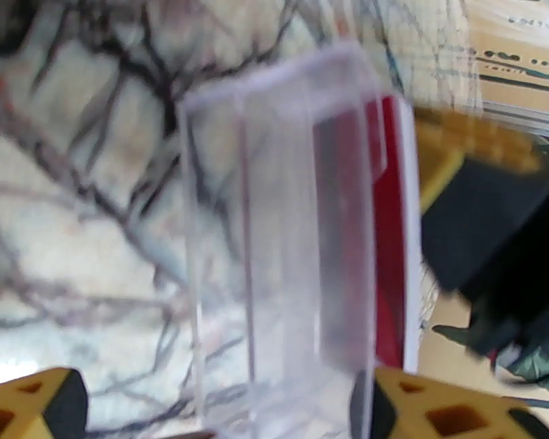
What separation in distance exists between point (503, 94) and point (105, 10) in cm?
83.7

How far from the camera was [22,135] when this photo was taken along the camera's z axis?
9.2cm

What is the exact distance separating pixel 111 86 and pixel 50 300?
0.197 feet

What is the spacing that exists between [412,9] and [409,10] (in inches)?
0.46

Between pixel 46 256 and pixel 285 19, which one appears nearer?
pixel 46 256

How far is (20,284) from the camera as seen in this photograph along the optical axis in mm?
101

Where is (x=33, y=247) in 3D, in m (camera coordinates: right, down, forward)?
(-0.059, 0.008, 0.102)

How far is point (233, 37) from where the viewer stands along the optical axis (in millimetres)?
145

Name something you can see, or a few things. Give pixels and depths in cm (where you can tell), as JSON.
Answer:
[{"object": "small clear plastic box", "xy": [289, 253]}, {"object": "red credit card", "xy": [397, 239], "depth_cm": 11.0}]

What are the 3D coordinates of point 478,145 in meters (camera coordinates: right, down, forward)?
(0.071, -0.023, 0.145)

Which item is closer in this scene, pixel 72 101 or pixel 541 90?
pixel 72 101

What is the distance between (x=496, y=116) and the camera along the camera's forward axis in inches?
32.04

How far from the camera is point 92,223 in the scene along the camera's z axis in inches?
4.59

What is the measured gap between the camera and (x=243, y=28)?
0.148 meters

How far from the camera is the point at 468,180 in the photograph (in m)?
0.141

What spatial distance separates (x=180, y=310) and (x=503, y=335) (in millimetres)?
120

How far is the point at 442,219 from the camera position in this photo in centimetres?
15.1

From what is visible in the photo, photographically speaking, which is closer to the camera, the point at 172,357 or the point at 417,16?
the point at 172,357
